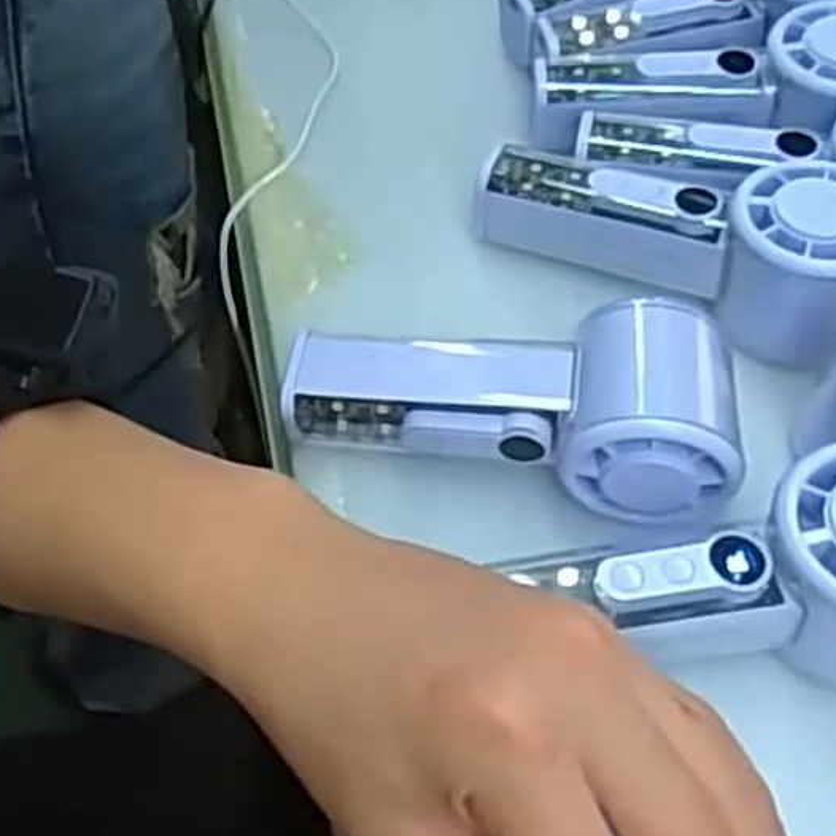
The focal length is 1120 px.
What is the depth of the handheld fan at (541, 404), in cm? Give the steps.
Edges: (295, 340), (744, 457)
Actual span ~ 16.3 cm
Apparent span = sqrt((744 - 295)**2 + (457 - 340)**2) = 464 px
Depth = focal length * actual span / apparent span = 1120 * 16.3 / 464 = 39.3 cm
